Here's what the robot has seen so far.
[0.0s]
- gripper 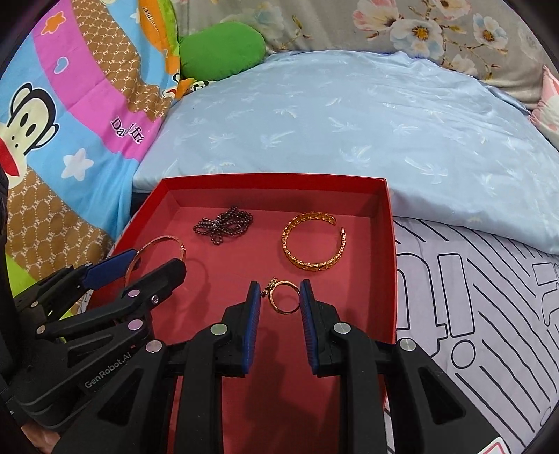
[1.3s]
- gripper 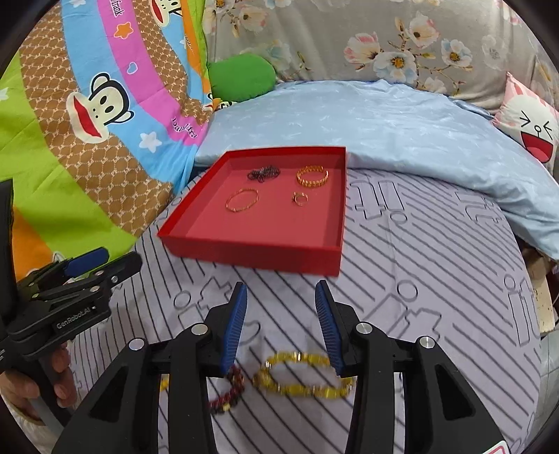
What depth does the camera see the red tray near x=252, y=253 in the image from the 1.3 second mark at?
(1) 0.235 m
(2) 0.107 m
1
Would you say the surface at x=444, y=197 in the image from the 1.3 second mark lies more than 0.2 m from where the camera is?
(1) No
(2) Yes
2
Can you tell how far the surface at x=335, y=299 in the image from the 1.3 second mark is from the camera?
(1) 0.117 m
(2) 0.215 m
2
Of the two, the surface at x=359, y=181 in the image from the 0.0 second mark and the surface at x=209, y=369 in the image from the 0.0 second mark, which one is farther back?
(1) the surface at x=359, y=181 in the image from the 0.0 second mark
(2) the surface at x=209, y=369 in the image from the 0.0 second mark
1
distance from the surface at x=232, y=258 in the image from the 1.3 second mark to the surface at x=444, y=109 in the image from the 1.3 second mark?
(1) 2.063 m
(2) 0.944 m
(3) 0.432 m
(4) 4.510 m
2
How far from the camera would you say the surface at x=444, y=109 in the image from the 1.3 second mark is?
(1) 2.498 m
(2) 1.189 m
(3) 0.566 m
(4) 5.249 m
3
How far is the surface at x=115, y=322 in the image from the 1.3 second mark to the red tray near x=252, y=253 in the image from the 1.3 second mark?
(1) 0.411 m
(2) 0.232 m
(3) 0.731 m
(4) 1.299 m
2
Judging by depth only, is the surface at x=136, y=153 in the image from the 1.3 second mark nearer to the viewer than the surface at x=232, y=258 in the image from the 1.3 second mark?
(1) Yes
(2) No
2
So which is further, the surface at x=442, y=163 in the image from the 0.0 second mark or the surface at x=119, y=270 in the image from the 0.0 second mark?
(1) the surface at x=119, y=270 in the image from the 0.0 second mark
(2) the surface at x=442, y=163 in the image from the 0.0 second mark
2
